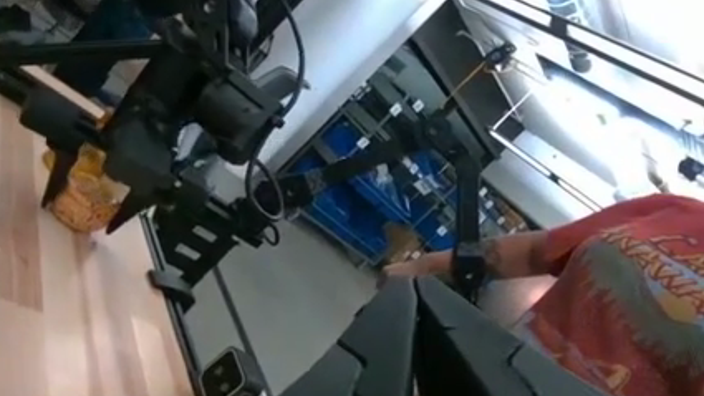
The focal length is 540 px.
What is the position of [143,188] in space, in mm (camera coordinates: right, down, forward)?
(-184, -9, 477)

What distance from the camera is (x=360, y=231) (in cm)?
415.8

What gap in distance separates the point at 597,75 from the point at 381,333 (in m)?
3.638

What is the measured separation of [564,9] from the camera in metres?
2.744

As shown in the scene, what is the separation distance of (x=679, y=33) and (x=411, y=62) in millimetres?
1900

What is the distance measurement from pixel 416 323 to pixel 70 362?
1.268 feet

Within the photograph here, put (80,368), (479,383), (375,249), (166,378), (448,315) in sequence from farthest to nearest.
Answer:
(375,249) > (166,378) > (80,368) > (448,315) > (479,383)

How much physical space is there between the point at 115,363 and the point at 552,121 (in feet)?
13.240

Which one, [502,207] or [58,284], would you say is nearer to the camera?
[58,284]

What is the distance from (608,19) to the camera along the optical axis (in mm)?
2821

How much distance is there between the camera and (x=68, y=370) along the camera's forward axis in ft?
1.255

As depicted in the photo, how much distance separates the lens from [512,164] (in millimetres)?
4278

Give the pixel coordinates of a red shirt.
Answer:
[694,320]

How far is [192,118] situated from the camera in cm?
51.6

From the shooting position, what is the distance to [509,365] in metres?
0.067

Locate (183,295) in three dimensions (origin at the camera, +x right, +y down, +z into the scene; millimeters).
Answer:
(-184, 107, 588)

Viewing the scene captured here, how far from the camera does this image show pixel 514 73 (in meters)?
4.101

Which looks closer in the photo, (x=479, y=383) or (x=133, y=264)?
(x=479, y=383)
